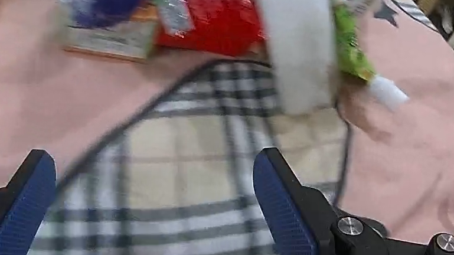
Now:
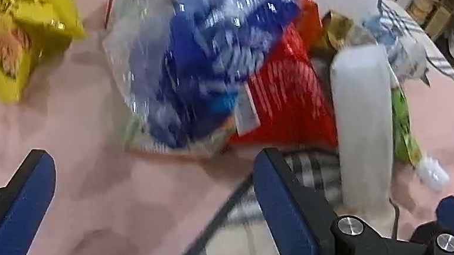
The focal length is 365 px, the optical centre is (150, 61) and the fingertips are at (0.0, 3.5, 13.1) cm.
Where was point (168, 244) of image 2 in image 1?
[93, 128]
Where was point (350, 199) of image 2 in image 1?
[285, 100]
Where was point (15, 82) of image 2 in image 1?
out of view
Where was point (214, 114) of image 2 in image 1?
out of view
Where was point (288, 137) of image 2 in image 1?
[226, 46]
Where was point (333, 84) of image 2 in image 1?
out of view
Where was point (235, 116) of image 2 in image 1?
[161, 14]
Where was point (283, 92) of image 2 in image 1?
[216, 0]
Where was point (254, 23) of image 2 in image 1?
out of view
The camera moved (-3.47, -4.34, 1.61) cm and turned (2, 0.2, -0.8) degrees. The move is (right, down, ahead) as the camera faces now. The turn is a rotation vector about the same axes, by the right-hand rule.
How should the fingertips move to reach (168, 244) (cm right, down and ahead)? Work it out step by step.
In image 1: (93, 128)
Lens distortion: too large to triangulate
Depth by eye ≈ 14.3 cm
Right of the camera ≈ 0.8 cm
Down from the camera ≈ 7.9 cm
From the fingertips = (right, down, depth) - fingertips = (0.8, 7.9, 14.3) - (0.0, 3.5, 13.1) = (0.8, 4.4, 1.2) cm
Between the fingers? no
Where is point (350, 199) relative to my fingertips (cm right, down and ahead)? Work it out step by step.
In image 1: (285, 100)
Lens distortion: too large to triangulate
Depth by eye ≈ 16.1 cm
Right of the camera ≈ 10.5 cm
Down from the camera ≈ 7.3 cm
From the fingertips = (right, down, depth) - fingertips = (10.5, 7.3, 16.1) - (0.0, 3.5, 13.1) = (10.5, 3.8, 3.0) cm
Between the fingers? no
